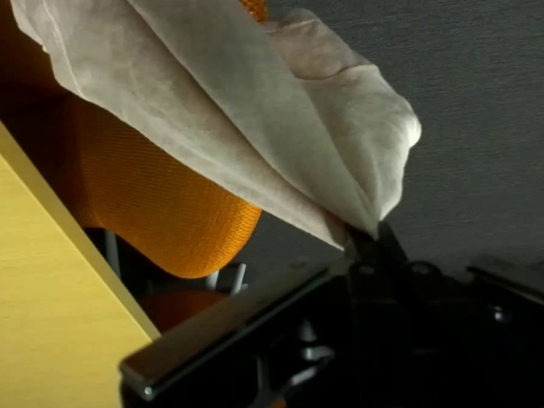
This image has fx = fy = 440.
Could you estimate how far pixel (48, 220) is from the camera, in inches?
18.9 inches

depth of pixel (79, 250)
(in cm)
52.5 centimetres

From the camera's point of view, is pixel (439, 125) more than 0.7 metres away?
yep

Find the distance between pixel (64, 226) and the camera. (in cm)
50.0 centimetres

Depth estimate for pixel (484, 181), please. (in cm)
127.4 centimetres

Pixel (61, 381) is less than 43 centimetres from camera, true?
nope

